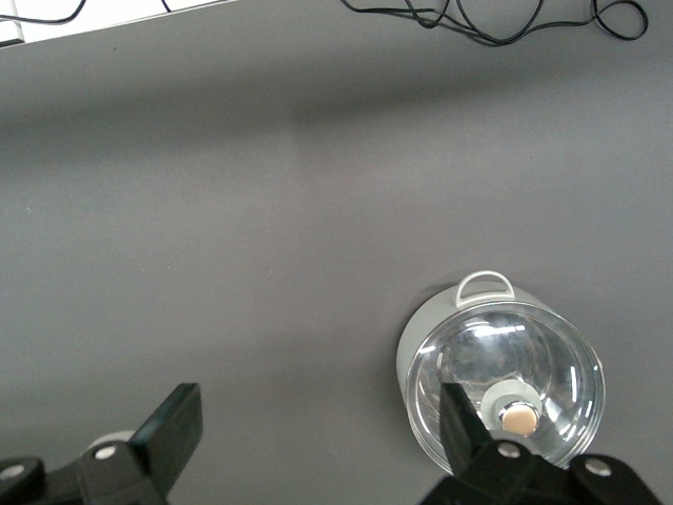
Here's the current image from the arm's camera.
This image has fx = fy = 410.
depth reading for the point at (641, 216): 58.9 centimeters
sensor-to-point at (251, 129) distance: 61.5 centimeters
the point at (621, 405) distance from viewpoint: 62.2 centimeters
